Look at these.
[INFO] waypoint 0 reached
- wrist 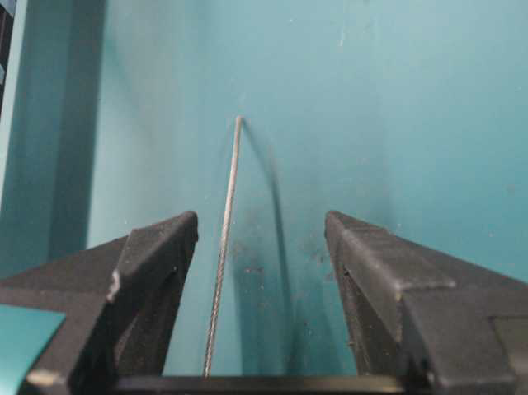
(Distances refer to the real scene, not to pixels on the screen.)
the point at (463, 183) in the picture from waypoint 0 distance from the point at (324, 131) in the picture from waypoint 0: 5.4 centimetres
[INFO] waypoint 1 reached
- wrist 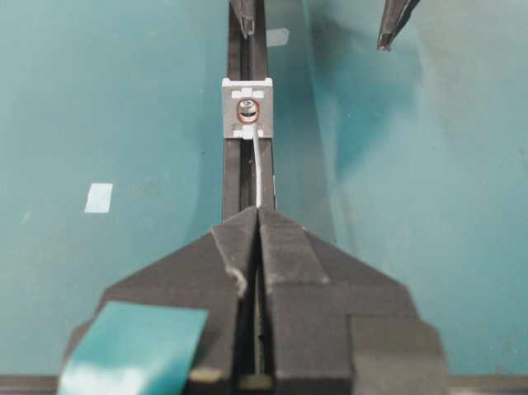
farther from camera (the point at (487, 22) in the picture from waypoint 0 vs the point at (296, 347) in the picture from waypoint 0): the point at (487, 22) in the picture from waypoint 0
